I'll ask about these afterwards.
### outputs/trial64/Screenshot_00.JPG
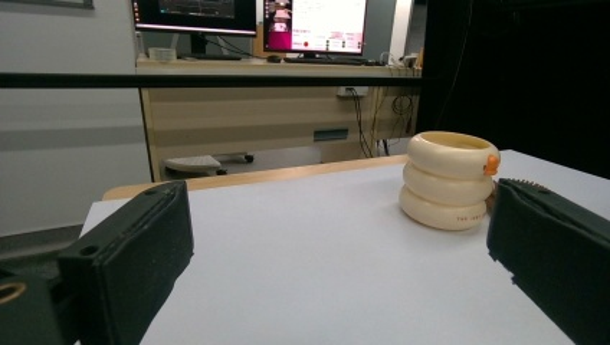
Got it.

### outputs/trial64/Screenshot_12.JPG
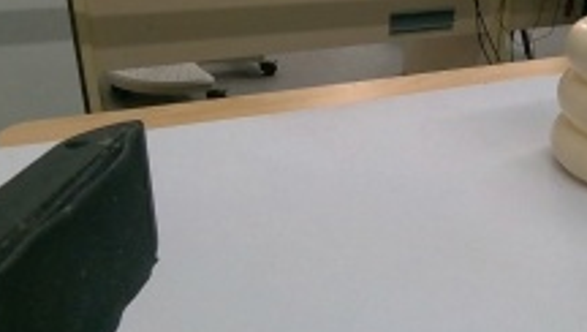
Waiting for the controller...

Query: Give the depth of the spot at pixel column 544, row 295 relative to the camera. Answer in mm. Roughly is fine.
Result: 275 millimeters
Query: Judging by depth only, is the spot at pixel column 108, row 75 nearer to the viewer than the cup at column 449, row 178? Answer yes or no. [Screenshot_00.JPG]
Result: No
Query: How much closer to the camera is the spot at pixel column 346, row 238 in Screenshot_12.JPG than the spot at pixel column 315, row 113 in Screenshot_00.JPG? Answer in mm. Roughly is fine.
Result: 1310 millimeters
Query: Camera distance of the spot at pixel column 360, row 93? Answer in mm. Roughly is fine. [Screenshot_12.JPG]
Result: 558 millimeters
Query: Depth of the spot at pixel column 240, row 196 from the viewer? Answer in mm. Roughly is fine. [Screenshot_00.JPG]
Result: 429 millimeters
